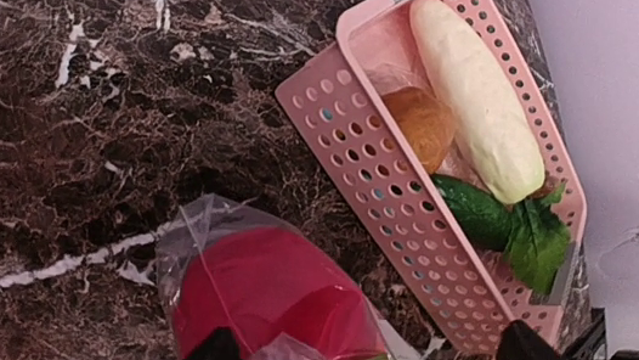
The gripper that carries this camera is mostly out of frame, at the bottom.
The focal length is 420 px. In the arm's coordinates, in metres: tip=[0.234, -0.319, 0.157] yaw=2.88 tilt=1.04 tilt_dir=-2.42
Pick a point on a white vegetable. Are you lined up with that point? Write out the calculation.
White vegetable: at (497, 142)
Where the gripper would land, going straight down: (300, 336)
Offset right in the picture ≈ 0.219 m
Offset up in the picture ≈ 0.125 m
Picture right, in the arm's axes = (cos(yaw), sin(yaw)) = (cos(2.88), sin(2.88)) = (-0.966, 0.259)
Picture up, in the arm's axes = (-sin(yaw), cos(yaw)) = (-0.259, -0.966)
Move = offset right × picture right + offset up × picture up = 0.219 × (-0.966, 0.259) + 0.125 × (-0.259, -0.966) = (-0.244, -0.064) m
Goal = tip + move = (0.234, -0.319) + (-0.244, -0.064) = (-0.010, -0.383) m
Length of the move = √((-0.244)² + (-0.064)²) = 0.252 m
Lined up (within 0.02 m)? 0.252 ≥ 0.02, so no
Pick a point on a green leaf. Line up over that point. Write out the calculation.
Green leaf: at (535, 253)
Where the gripper would land, going straight down: (300, 336)
Offset right in the picture ≈ 0.294 m
Offset up in the picture ≈ 0.036 m
Picture right, in the arm's axes = (cos(yaw), sin(yaw)) = (cos(2.88), sin(2.88)) = (-0.966, 0.259)
Picture up, in the arm's axes = (-sin(yaw), cos(yaw)) = (-0.259, -0.966)
Move = offset right × picture right + offset up × picture up = 0.294 × (-0.966, 0.259) + 0.036 × (-0.259, -0.966) = (-0.293, 0.041) m
Goal = tip + move = (0.234, -0.319) + (-0.293, 0.041) = (-0.059, -0.278) m
Length of the move = √((-0.293)² + 0.041²) = 0.296 m
Lined up before moving (within 0.02 m)? 0.296 ≥ 0.02, so no
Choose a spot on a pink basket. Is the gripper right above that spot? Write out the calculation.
Pink basket: at (470, 292)
Where the gripper would land, going straight down: (300, 336)
Offset right in the picture ≈ 0.173 m
Offset up in the picture ≈ 0.009 m
Picture right, in the arm's axes = (cos(yaw), sin(yaw)) = (cos(2.88), sin(2.88)) = (-0.966, 0.259)
Picture up, in the arm's axes = (-sin(yaw), cos(yaw)) = (-0.259, -0.966)
Move = offset right × picture right + offset up × picture up = 0.173 × (-0.966, 0.259) + 0.009 × (-0.259, -0.966) = (-0.169, 0.036) m
Goal = tip + move = (0.234, -0.319) + (-0.169, 0.036) = (0.065, -0.283) m
Length of the move = √((-0.169)² + 0.036²) = 0.173 m
Lined up (within 0.02 m)? 0.173 ≥ 0.02, so no
